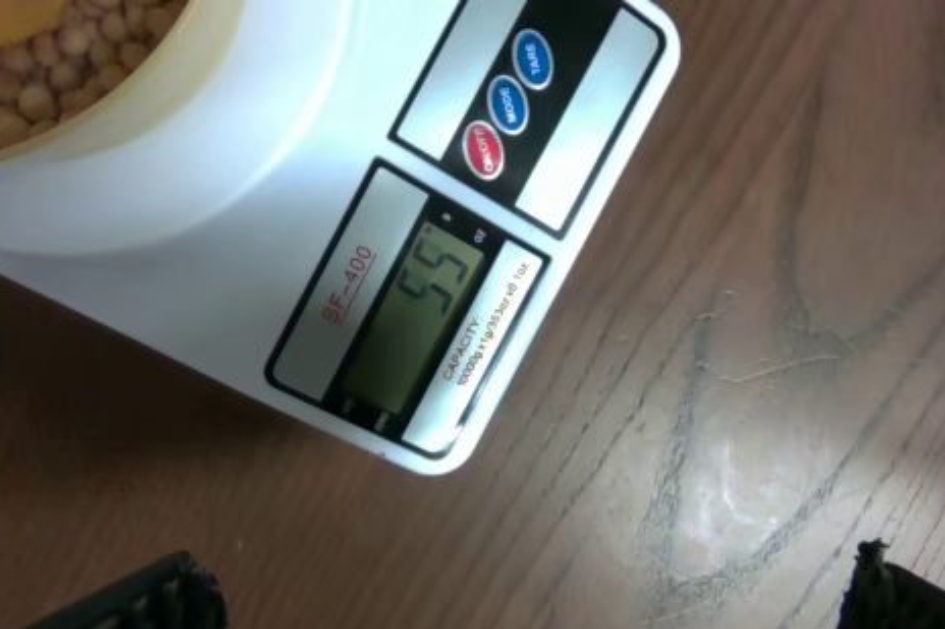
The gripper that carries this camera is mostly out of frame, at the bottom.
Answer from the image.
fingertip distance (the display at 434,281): 11.0 centimetres.
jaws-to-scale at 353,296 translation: Left 4.9 centimetres, up 1.1 centimetres, forward 9.9 centimetres.
